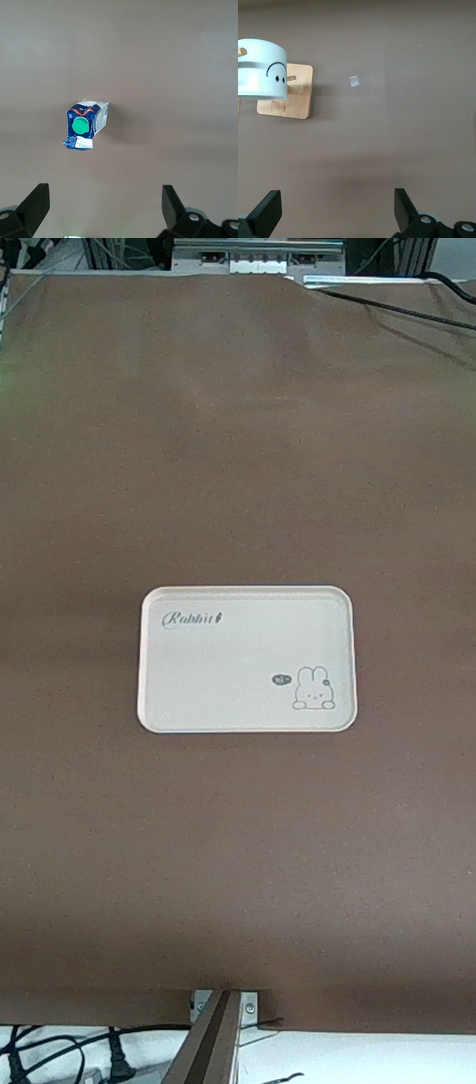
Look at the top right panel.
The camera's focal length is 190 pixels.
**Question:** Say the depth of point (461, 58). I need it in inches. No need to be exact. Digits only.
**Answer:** 22

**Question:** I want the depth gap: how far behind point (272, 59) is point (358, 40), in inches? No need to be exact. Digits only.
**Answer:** 11

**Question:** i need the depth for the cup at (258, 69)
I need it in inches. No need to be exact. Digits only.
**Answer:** 11

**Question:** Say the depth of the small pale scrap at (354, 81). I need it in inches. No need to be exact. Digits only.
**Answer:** 22

